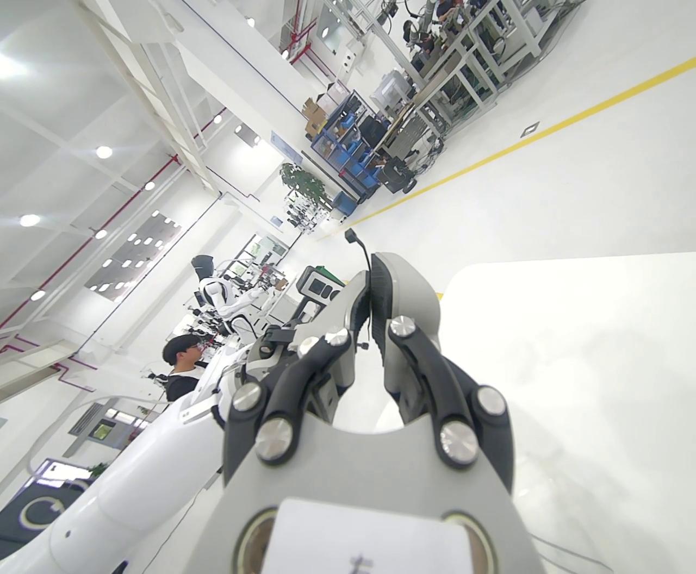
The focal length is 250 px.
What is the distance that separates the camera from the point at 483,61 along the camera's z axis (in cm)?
306.1

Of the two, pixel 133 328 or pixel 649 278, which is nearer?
pixel 649 278

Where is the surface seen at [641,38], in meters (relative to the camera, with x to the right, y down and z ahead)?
(1.827, -1.539, 1.597)

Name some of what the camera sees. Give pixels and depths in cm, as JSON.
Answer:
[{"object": "potted plant", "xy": [300, 179], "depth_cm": 542.3}]

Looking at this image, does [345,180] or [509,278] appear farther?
[345,180]

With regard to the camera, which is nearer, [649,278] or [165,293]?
[649,278]

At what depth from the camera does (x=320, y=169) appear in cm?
502.4

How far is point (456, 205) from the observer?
7.213ft

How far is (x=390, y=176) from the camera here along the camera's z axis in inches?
147.46

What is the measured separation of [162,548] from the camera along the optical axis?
2337 mm

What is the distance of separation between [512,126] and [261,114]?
161.82 inches

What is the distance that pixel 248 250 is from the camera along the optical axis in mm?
6062

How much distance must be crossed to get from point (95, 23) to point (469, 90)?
17.369 feet

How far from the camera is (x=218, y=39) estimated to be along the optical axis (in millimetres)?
3988

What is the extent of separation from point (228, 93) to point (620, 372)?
5.74m

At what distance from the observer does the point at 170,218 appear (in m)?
5.83

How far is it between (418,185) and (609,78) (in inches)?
78.27

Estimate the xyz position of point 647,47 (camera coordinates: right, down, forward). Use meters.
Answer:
(1.760, -1.398, 1.509)
